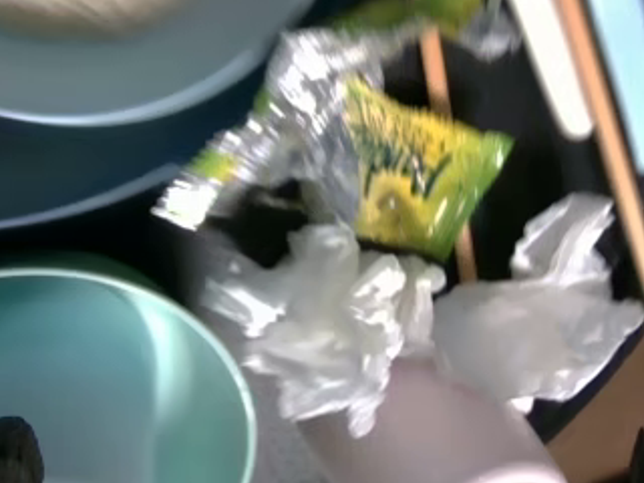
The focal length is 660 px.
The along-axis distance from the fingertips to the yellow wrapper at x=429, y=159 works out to 136 millimetres.
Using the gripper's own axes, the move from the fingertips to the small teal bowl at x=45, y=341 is 77 millimetres left, 33 millimetres down and 70 millimetres forward.
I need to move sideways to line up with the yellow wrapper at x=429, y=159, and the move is 31 millimetres right.
